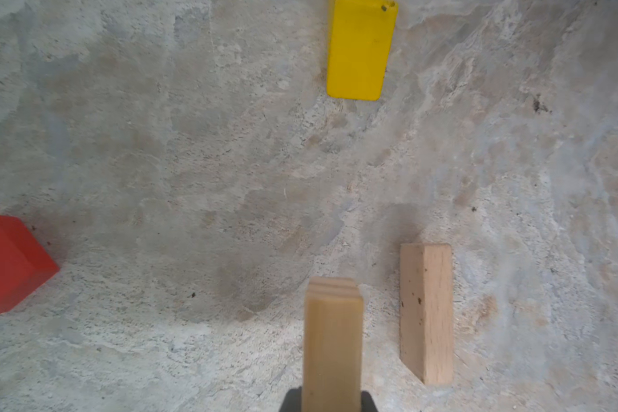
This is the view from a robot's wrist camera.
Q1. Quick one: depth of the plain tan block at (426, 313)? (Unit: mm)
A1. Approximately 134 mm.

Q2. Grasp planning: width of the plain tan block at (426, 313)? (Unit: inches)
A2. Approximately 1.1 in.

